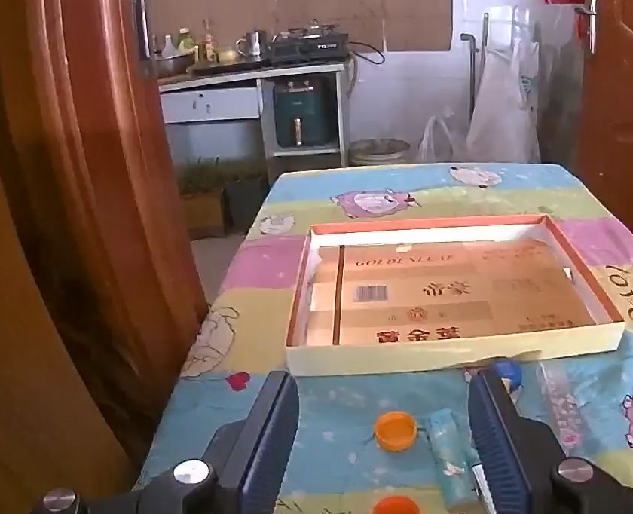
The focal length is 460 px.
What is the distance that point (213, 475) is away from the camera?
0.078 metres

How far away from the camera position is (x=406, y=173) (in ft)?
2.593

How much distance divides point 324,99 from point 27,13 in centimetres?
173.5

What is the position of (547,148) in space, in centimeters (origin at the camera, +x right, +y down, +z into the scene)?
(91.5, -44.2, 165.7)

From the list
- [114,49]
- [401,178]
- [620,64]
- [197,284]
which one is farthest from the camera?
[620,64]

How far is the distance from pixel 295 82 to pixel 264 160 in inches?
16.32

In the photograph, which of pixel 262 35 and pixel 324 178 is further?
pixel 262 35

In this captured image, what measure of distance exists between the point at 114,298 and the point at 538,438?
0.331 metres

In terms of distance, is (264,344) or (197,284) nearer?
(264,344)

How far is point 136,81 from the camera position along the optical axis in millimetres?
346

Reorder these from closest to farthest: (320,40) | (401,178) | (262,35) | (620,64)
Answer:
(401,178) → (620,64) → (320,40) → (262,35)

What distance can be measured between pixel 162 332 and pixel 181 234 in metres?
0.096

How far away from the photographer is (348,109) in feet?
6.533

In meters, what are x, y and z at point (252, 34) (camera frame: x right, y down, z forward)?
(-0.341, -1.080, 2.070)

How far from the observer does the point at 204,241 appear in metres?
2.119

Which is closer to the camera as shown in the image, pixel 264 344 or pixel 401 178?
pixel 264 344

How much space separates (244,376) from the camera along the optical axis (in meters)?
0.390

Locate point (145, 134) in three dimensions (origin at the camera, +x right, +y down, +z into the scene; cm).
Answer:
(-14.6, -10.1, 36.3)

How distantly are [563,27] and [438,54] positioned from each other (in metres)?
0.636

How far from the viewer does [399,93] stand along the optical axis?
214.5 centimetres

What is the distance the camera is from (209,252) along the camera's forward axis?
79.52 inches

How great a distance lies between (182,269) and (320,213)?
11.15 inches

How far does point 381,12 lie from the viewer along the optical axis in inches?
79.33
